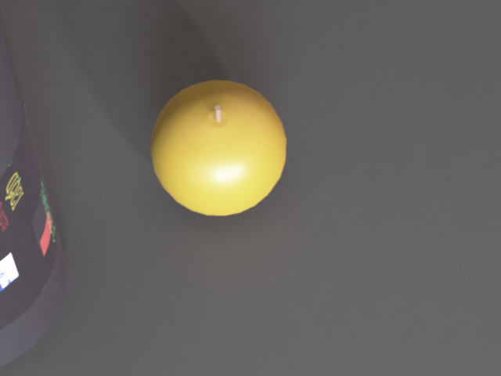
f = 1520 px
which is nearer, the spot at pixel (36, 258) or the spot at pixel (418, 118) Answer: The spot at pixel (36, 258), I think.
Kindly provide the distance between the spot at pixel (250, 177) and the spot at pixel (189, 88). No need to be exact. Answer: Roughly 0.05m.
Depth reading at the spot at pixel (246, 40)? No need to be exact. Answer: Its depth is about 0.73m.
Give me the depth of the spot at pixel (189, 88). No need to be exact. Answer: It's 0.67m away.
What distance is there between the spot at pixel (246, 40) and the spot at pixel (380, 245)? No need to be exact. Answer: That's roughly 0.12m.
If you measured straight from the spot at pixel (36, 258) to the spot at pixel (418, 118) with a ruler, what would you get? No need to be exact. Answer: It comes to 0.20m.
